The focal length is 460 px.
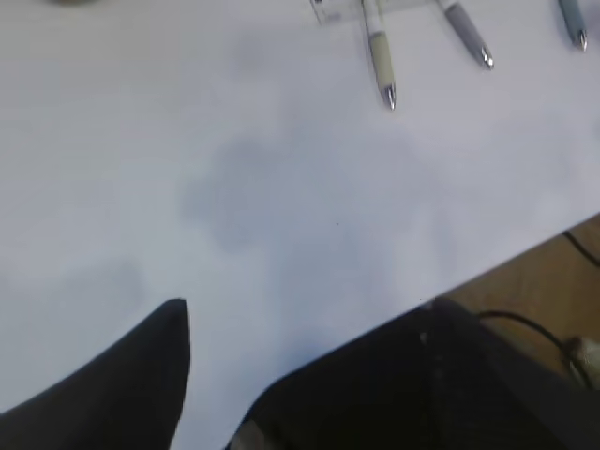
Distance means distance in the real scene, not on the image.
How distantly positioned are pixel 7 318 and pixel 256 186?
14.9cm

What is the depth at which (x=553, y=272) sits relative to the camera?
1204 millimetres

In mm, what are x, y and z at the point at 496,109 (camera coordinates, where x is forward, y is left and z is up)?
(347, -146, 75)

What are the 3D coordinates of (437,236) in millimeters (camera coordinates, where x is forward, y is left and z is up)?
(313, -93, -18)

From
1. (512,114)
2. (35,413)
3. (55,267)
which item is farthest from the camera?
(512,114)

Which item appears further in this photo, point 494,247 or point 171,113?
point 494,247

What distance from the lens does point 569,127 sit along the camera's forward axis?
0.36 meters

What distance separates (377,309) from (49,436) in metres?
0.24

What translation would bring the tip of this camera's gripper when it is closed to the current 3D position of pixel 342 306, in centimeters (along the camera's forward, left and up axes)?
(16.6, -2.4, -2.8)

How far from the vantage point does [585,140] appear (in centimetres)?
36.4

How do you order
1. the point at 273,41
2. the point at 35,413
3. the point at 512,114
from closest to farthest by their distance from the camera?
the point at 35,413
the point at 273,41
the point at 512,114

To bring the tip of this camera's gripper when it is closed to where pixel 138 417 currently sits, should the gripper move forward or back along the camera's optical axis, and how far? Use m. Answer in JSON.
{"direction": "back", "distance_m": 0.033}

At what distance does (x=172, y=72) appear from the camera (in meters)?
0.28

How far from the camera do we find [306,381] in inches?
14.18

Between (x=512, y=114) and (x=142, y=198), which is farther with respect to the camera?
(x=512, y=114)

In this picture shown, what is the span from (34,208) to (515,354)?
0.25 m

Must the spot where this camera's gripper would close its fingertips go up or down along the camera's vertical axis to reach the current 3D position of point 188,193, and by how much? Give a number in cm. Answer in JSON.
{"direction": "up", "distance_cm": 4.1}

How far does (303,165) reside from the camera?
0.30 metres

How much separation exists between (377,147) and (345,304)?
0.353ft

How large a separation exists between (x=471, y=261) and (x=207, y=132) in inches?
7.68

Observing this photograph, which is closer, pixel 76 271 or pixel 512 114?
pixel 76 271

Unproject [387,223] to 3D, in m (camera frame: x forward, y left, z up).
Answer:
(0.305, -0.058, -0.009)

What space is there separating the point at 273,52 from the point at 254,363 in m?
0.20

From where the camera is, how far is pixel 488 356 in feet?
0.28

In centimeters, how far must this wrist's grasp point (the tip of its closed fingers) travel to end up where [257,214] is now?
16.7

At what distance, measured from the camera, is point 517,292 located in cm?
116.2

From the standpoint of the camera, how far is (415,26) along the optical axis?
342mm
